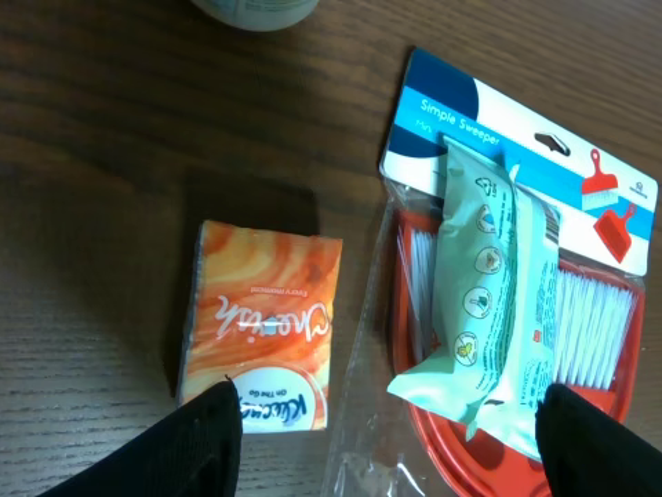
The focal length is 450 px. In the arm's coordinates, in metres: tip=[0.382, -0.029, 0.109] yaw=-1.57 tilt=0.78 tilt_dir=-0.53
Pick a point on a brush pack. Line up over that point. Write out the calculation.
Brush pack: pixel (593, 329)
Where the gripper would land: (291, 377)
Gap right in the picture ≈ 0.176 m
Gap up in the picture ≈ 0.020 m
Picture right, in the arm's axes = (cos(yaw), sin(yaw)) = (cos(-1.57), sin(-1.57)) = (0.001, -1.000)
Picture up, in the arm's axes = (-sin(yaw), cos(yaw)) = (1.000, 0.001)
Move = gap right · picture right + gap up · picture up = 0.176 · (0.001, -1.000) + 0.020 · (1.000, 0.001) = (0.020, -0.176) m
New position = tip + move = (0.382, -0.029) + (0.020, -0.176) = (0.402, -0.205) m
Distance to move = √(0.020² + (-0.176)²) = 0.177 m
Lined up to begin with (within 0.02 m)? 0.177 ≥ 0.02, so no
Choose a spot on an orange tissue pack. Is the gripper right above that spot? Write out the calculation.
Orange tissue pack: pixel (261, 332)
Where the gripper would land: (291, 377)
Gap right in the picture ≈ -0.012 m
Gap up in the picture ≈ 0.016 m
Picture right, in the arm's axes = (cos(yaw), sin(yaw)) = (cos(-1.57), sin(-1.57)) = (0.001, -1.000)
Picture up, in the arm's axes = (-sin(yaw), cos(yaw)) = (1.000, 0.001)
Move = gap right · picture right + gap up · picture up = -0.012 · (0.001, -1.000) + 0.016 · (1.000, 0.001) = (0.016, 0.012) m
New position = tip + move = (0.382, -0.029) + (0.016, 0.012) = (0.398, -0.017) m
Distance to move = √(0.016² + 0.012²) = 0.02000 m
Lined up (within 0.02 m)? 0.02000 ≥ 0.02, so no
